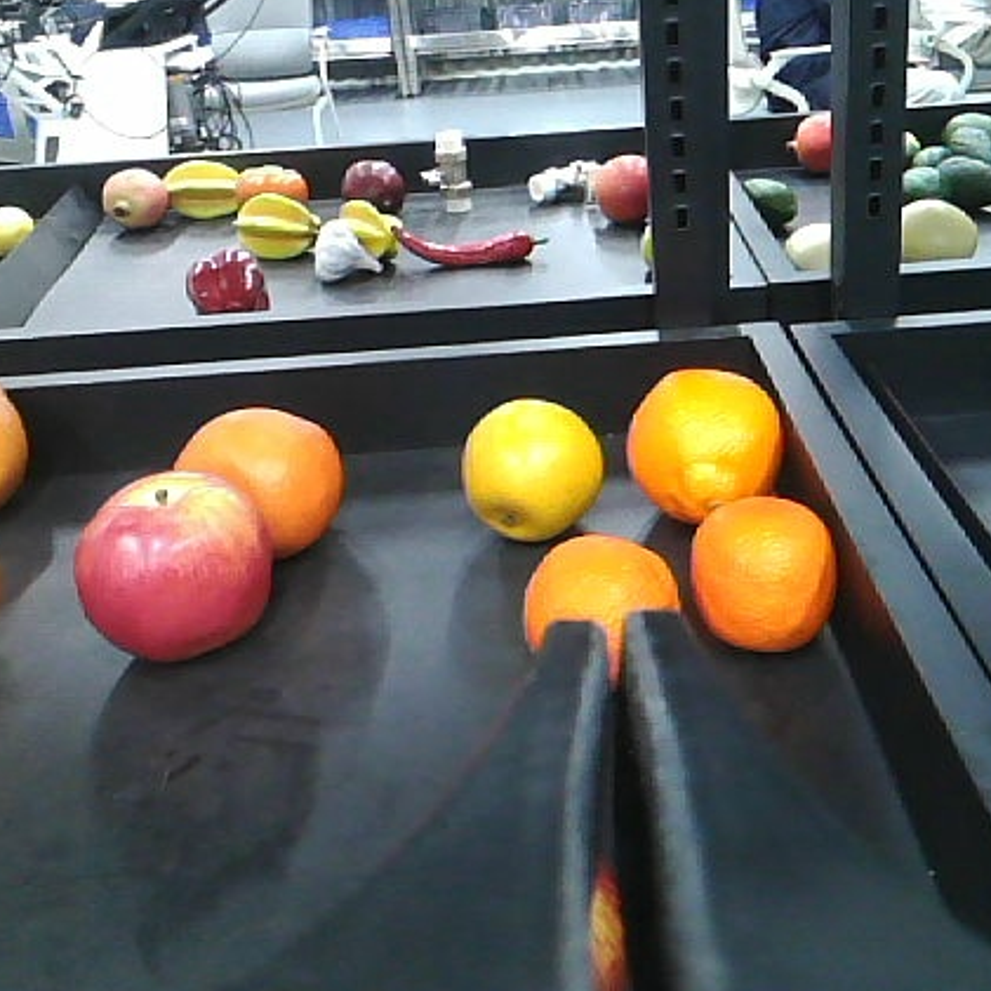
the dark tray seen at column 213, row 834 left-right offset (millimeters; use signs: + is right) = -161
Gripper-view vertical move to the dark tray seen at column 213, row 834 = down
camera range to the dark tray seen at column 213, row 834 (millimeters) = 486
